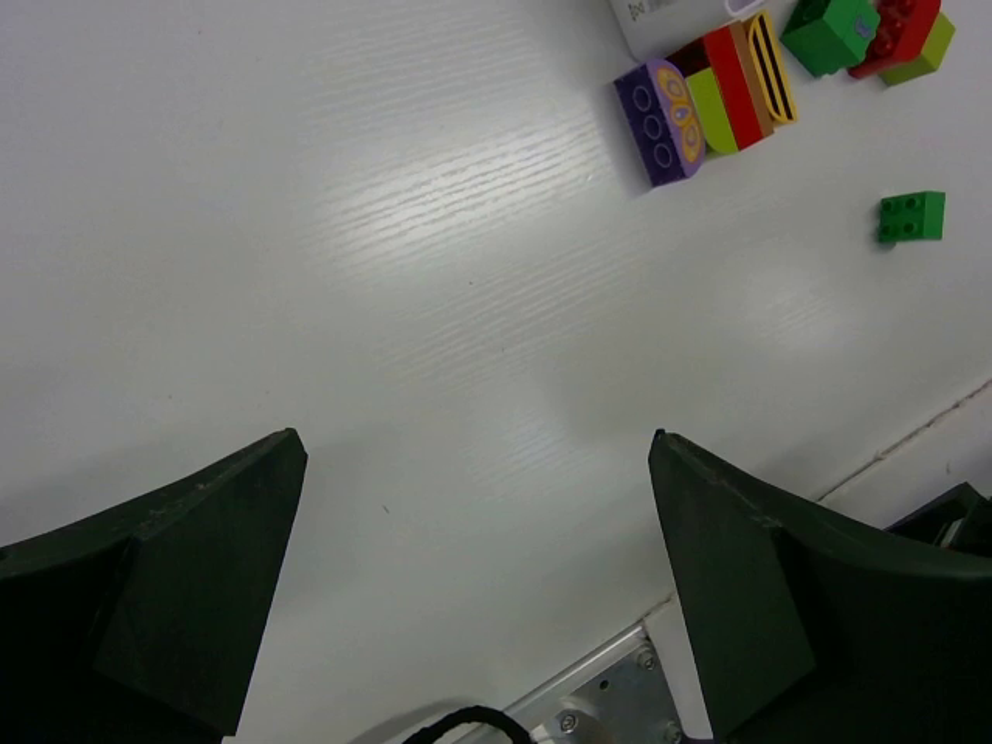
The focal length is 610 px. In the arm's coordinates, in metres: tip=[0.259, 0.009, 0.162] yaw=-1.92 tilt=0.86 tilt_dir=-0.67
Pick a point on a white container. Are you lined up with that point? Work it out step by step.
White container: pixel (659, 27)
Where the gripper would land if lowered straight down: (375, 389)
Offset right in the image: about 0.143 m
Offset up in the image: about 0.182 m
Image right, in the arm's axes = (cos(yaw), sin(yaw)) = (cos(-1.92), sin(-1.92)) = (-0.342, -0.940)
Image up, in the arm's axes = (-sin(yaw), cos(yaw)) = (0.940, -0.342)
Move = offset right * image right + offset up * image up = 0.143 * (-0.342, -0.940) + 0.182 * (0.940, -0.342) = (0.122, -0.197) m
Target = tip + move = (0.259, 0.009) + (0.122, -0.197) = (0.381, -0.188) m
Length of the move = sqrt(0.122^2 + (-0.197)^2) = 0.232 m
Lined up (within 0.02 m)? 0.232 >= 0.02, so no
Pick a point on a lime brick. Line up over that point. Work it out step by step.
Lime brick: pixel (927, 62)
Where the gripper would land if lowered straight down: (375, 389)
Offset right in the image: about 0.349 m
Offset up in the image: about 0.195 m
Image right, in the arm's axes = (cos(yaw), sin(yaw)) = (cos(-1.92), sin(-1.92)) = (-0.342, -0.940)
Image up, in the arm's axes = (-sin(yaw), cos(yaw)) = (0.940, -0.342)
Move = offset right * image right + offset up * image up = 0.349 * (-0.342, -0.940) + 0.195 * (0.940, -0.342) = (0.064, -0.395) m
Target = tip + move = (0.259, 0.009) + (0.064, -0.395) = (0.323, -0.386) m
Length of the move = sqrt(0.064^2 + (-0.395)^2) = 0.400 m
Already lined up (within 0.02 m)? 0.400 >= 0.02, so no
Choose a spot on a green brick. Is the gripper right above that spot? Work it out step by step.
Green brick: pixel (910, 216)
Where the gripper would land if lowered straight down: (375, 389)
Offset right in the image: about 0.355 m
Offset up in the image: about 0.101 m
Image right, in the arm's axes = (cos(yaw), sin(yaw)) = (cos(-1.92), sin(-1.92)) = (-0.342, -0.940)
Image up, in the arm's axes = (-sin(yaw), cos(yaw)) = (0.940, -0.342)
Move = offset right * image right + offset up * image up = 0.355 * (-0.342, -0.940) + 0.101 * (0.940, -0.342) = (-0.026, -0.368) m
Target = tip + move = (0.259, 0.009) + (-0.026, -0.368) = (0.233, -0.359) m
Length of the move = sqrt((-0.026)^2 + (-0.368)^2) = 0.369 m
Lined up (within 0.02 m)? 0.369 >= 0.02, so no
